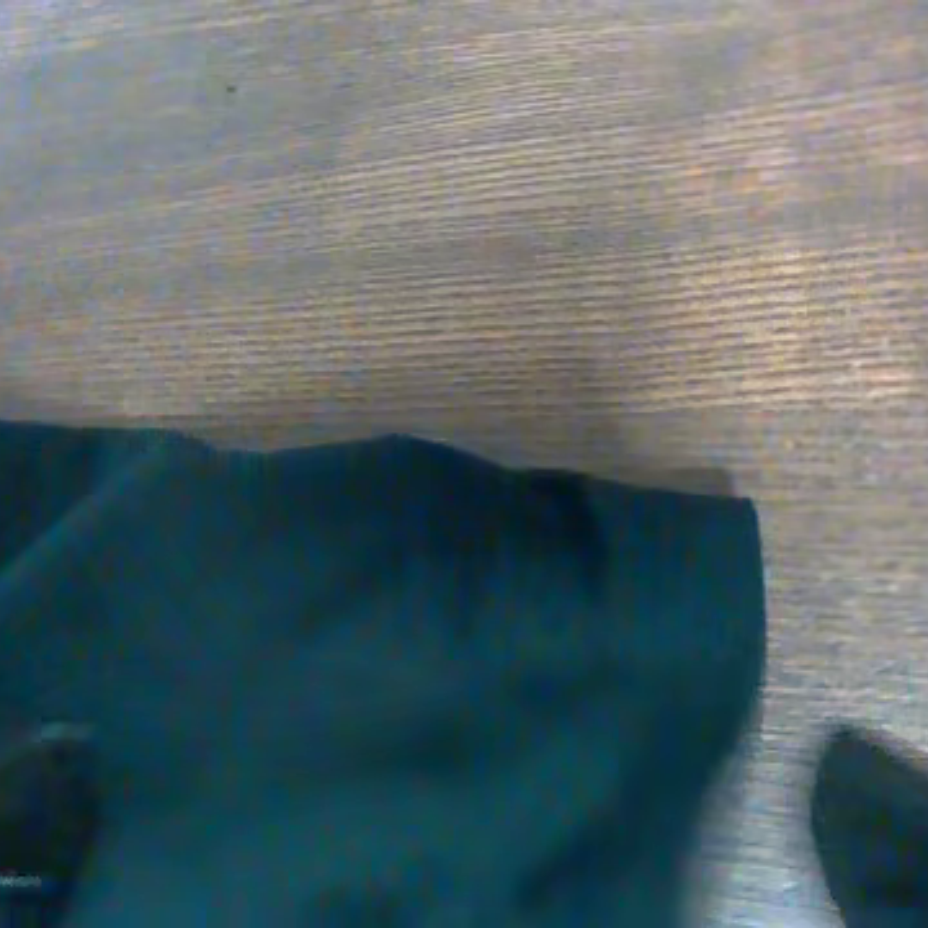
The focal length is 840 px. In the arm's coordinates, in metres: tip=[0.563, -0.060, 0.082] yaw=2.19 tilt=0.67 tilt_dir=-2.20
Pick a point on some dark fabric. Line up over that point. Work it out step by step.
Dark fabric: pixel (398, 653)
Going straight down, the gripper lands at: (541, 709)
Gap right in the picture ~ -0.031 m
Gap up in the picture ~ 0.010 m
Picture right, in the arm's axes = (cos(yaw), sin(yaw)) = (cos(2.19), sin(2.19)) = (-0.580, 0.814)
Picture up, in the arm's axes = (-sin(yaw), cos(yaw)) = (-0.814, -0.580)
Move = gap right * picture right + gap up * picture up = -0.031 * (-0.580, 0.814) + 0.010 * (-0.814, -0.580) = (0.010, -0.031) m
Target = tip + move = (0.563, -0.060) + (0.010, -0.031) = (0.573, -0.091) m
Length of the move = sqrt(0.010**2 + (-0.031)**2) = 0.033 m
Already lined up (within 0.02 m)? 0.033 >= 0.02, so no
